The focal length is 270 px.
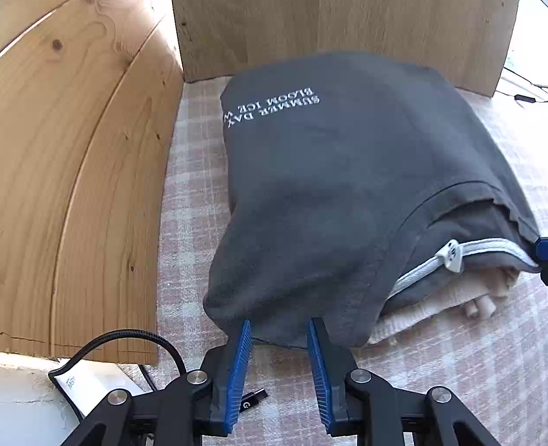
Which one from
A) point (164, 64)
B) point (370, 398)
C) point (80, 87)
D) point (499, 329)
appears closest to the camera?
point (370, 398)

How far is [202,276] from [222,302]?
0.051 meters

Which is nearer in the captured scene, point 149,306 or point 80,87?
point 80,87

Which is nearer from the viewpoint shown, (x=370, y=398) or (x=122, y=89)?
(x=370, y=398)

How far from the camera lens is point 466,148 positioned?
0.497 ft

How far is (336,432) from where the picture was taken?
0.054m

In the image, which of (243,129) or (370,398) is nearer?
(370,398)

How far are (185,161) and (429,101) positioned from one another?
21.0 centimetres

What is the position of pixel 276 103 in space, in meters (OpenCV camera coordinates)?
(0.001, -0.079, 0.164)

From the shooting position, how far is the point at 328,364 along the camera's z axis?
7.7 centimetres

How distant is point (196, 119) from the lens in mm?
248

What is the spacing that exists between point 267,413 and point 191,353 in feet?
0.200

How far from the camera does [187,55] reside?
253 millimetres

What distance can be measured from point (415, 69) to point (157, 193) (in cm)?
25.9

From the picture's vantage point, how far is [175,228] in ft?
0.624

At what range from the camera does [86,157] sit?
122mm

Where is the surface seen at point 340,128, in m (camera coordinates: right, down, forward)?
(0.039, -0.057, 0.151)

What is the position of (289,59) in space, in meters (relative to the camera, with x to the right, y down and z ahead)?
(0.012, -0.138, 0.195)

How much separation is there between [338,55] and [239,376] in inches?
9.56

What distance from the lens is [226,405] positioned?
0.061 m

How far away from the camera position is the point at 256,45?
261 mm

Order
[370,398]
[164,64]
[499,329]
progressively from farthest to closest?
[164,64] → [499,329] → [370,398]

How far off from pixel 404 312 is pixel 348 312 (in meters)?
0.042
